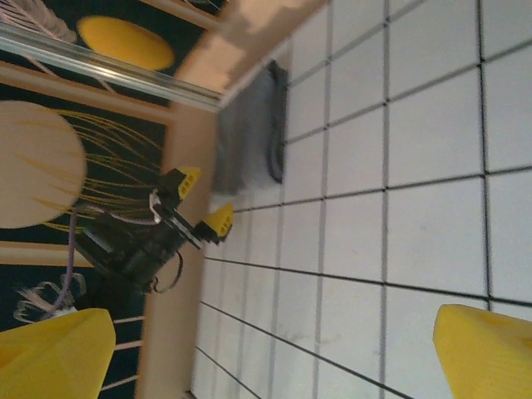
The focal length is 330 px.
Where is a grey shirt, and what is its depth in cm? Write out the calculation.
Position in the image: (250, 134)
Opposite edges: (247, 190), (255, 76)
Size in pixels = sqrt((255 - 247)^2 + (190 - 76)^2) = 114 px
Real size ≈ 20.1 cm
Depth = focal length * real size / size in pixels = 330 * 20.1 / 114 = 58.2 cm
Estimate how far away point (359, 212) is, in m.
0.380
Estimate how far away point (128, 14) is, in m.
0.582
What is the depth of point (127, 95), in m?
0.768
